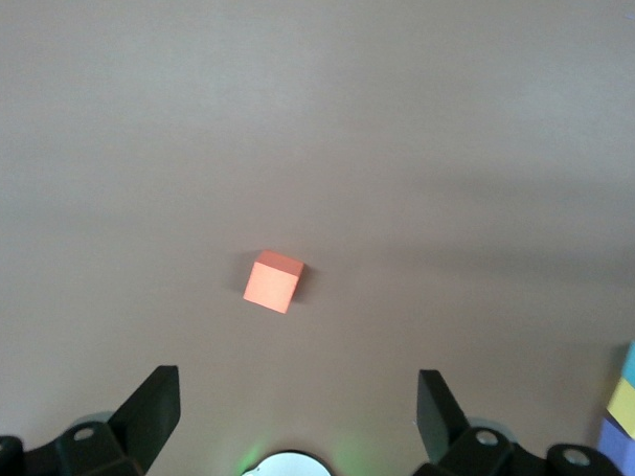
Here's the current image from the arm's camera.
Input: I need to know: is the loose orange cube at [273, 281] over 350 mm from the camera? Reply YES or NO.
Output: YES
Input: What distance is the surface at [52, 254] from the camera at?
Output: approximately 644 mm
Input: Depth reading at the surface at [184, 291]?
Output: approximately 641 mm
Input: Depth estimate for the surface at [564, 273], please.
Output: approximately 578 mm
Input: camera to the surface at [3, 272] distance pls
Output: approximately 661 mm
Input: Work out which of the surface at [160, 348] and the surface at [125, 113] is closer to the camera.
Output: the surface at [125, 113]
